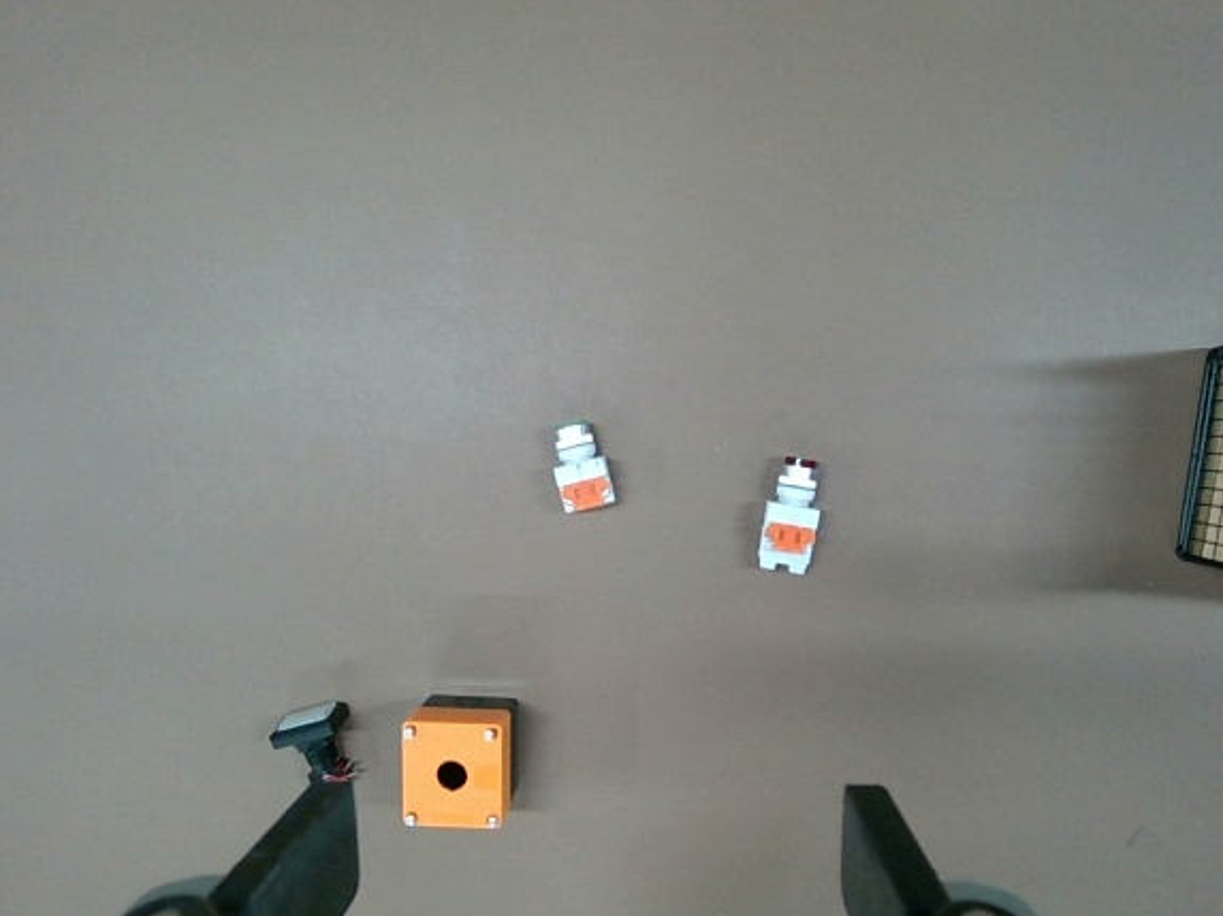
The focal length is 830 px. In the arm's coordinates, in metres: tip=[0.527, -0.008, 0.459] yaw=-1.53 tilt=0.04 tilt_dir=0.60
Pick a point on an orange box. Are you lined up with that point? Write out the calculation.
Orange box: at (457, 735)
Going straight down, the gripper lands at: (652, 569)
Gap right in the picture ≈ -0.139 m
Gap up in the picture ≈ -0.108 m
Picture right, in the arm's axes = (cos(yaw), sin(yaw)) = (cos(-1.53), sin(-1.53)) = (0.041, -0.999)
Picture up, in the arm's axes = (-sin(yaw), cos(yaw)) = (0.999, 0.041)
Move = gap right * picture right + gap up * picture up = -0.139 * (0.041, -0.999) + (-0.108) * (0.999, 0.041) = (-0.114, 0.134) m
New position = tip + move = (0.527, -0.008) + (-0.114, 0.134) = (0.413, 0.126) m
Distance to move = sqrt((-0.114)^2 + 0.134^2) = 0.176 m
Lined up (within 0.02 m)? 0.176 >= 0.02, so no
